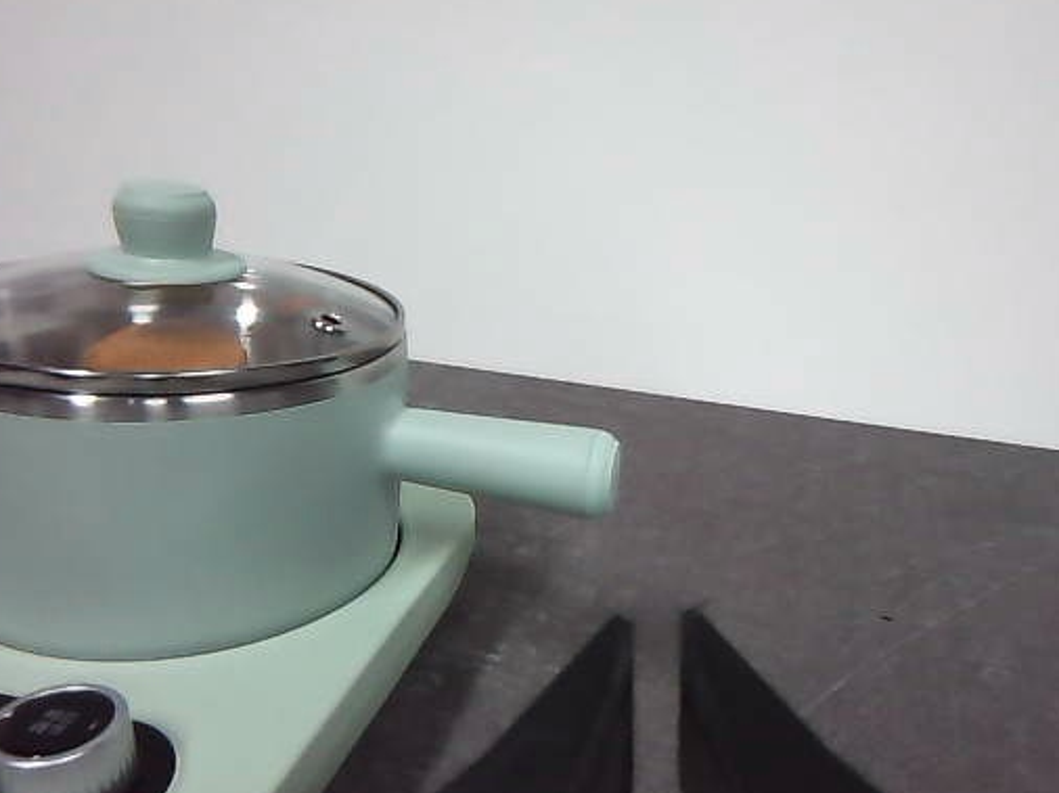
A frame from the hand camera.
What is the length of the pot handle at <549, 465> at its widest or tallest, whichever is longer?
a: 0.570 metres
b: 0.082 metres
c: 0.157 metres
d: 0.299 metres
b
